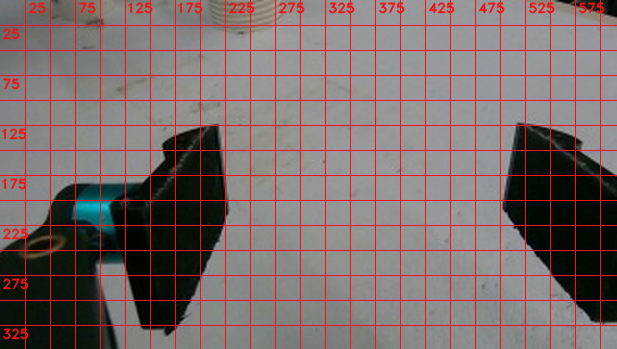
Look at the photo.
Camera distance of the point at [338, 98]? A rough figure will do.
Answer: Roughly 11 inches.
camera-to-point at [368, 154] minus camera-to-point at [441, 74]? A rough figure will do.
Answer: Roughly -2 inches.
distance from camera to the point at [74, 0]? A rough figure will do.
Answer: Roughly 16 inches.
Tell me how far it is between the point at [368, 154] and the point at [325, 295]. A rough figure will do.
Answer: Roughly 4 inches.
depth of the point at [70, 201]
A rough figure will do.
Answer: Roughly 3 inches.
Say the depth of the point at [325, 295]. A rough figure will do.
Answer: Roughly 7 inches.
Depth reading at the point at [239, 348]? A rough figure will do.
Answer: Roughly 7 inches.
